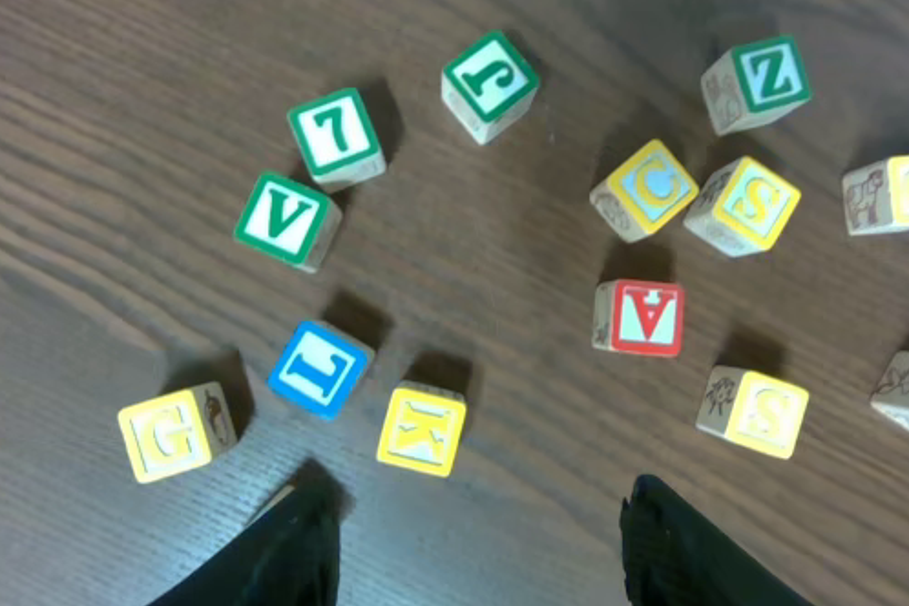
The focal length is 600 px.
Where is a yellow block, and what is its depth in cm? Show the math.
Location: (426, 409)
Edges: (412, 468), (432, 390)
Size in the image = sqrt((432 - 412)^2 + (468 - 390)^2) = 81 px
True size: about 3.2 cm
Distance from the camera = focal length * true size / size in the image = 600 * 3.2 / 81 = 23.7 cm
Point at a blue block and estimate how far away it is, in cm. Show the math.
Location: (320, 369)
Edges: (299, 406), (339, 334)
Size in the image = sqrt((339 - 299)^2 + (406 - 334)^2) = 82 px
True size: about 3.2 cm
Distance from the camera = focal length * true size / size in the image = 600 * 3.2 / 82 = 23.4 cm
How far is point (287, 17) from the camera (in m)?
0.268
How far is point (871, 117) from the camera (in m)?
0.283
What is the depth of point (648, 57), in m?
0.278
